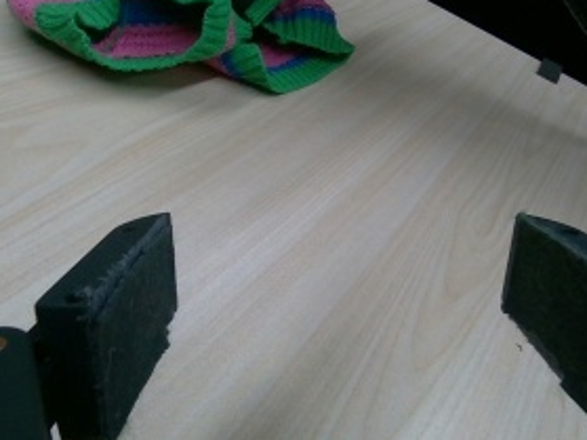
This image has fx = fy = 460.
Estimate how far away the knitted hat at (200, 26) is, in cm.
26.4
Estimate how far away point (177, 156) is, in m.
0.214
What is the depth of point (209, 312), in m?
0.165
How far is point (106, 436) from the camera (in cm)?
6.8
